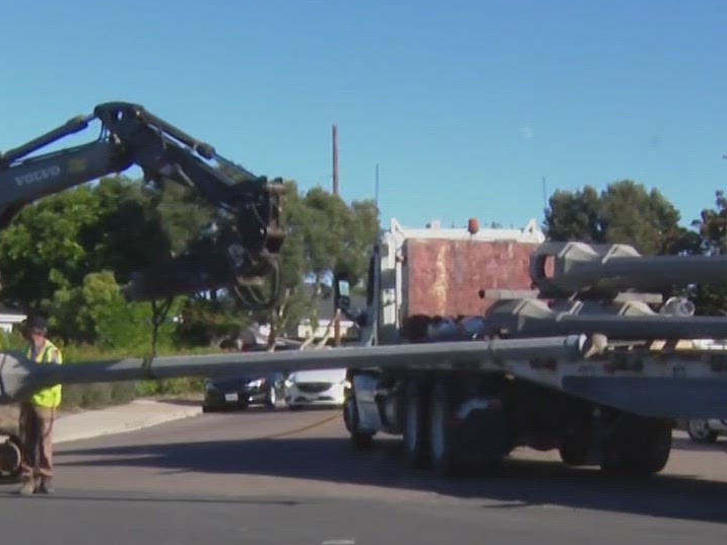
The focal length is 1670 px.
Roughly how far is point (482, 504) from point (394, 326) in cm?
864

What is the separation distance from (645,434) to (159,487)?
5.42 m

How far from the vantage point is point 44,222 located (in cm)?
6676

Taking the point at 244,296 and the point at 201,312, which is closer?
the point at 244,296

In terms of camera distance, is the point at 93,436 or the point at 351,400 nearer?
the point at 351,400

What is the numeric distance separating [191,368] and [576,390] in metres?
4.05

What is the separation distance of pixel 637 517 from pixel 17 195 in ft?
25.3

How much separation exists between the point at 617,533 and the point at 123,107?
722 cm

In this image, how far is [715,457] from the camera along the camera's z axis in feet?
71.8

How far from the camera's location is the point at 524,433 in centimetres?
1860

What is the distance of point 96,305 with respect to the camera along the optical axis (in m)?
49.9

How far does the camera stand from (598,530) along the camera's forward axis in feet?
44.7

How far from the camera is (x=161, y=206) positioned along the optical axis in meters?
63.4

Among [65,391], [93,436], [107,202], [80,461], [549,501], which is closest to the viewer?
[549,501]

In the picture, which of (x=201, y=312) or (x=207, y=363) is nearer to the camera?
(x=207, y=363)

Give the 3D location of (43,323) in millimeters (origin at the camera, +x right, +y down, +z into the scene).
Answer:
(-3442, 551, 18085)

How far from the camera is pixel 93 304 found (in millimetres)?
50415

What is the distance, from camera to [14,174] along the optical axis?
1825cm

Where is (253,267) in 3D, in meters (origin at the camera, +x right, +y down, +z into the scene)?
(-1.08, -0.05, 16.52)

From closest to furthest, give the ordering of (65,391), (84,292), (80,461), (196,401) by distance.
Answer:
1. (80,461)
2. (65,391)
3. (196,401)
4. (84,292)

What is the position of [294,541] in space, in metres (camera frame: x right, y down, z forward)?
(-0.54, 2.13, 13.20)

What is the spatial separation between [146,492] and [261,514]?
8.83ft

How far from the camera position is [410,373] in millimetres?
19987
